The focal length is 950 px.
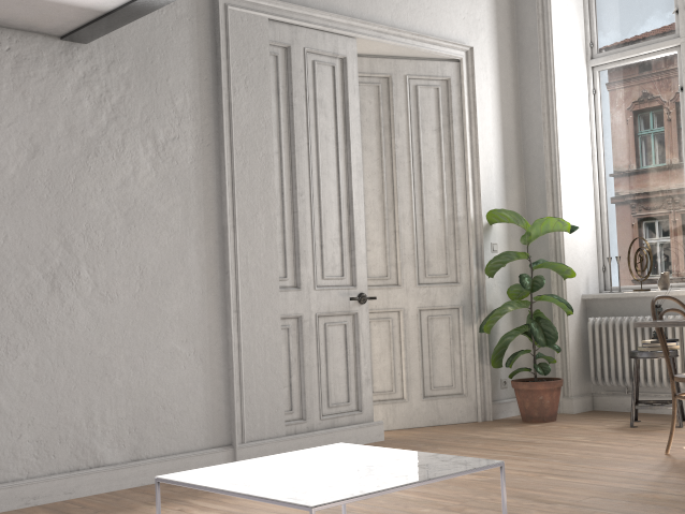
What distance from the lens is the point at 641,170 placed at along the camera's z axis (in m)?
7.57

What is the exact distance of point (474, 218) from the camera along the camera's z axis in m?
7.37

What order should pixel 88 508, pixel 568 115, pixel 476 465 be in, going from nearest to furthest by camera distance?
1. pixel 476 465
2. pixel 88 508
3. pixel 568 115

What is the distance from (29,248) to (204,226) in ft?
3.54

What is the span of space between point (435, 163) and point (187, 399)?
2.82 m

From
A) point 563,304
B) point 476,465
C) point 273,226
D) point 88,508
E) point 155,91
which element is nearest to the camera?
point 476,465

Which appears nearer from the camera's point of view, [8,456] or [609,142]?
[8,456]

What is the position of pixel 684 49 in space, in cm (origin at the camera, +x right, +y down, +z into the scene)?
(264, -160, 723)

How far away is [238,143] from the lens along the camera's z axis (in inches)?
234

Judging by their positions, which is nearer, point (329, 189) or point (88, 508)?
point (88, 508)

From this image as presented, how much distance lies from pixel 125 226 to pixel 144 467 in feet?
4.41

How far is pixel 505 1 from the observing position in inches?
308

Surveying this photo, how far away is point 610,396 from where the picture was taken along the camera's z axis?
295 inches

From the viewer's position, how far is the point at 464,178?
736 cm

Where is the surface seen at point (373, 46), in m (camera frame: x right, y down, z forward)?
(0.23, -1.54, 6.97)

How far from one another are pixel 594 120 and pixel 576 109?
22 centimetres

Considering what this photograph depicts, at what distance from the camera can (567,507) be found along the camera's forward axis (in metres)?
4.21

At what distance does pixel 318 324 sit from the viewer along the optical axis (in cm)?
633

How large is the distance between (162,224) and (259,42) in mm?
1398

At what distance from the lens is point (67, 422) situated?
511cm

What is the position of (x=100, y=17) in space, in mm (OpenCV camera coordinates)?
(-1219, -1209, 4883)

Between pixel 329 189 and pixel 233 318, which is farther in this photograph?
pixel 329 189

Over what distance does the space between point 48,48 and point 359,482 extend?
10.8 feet
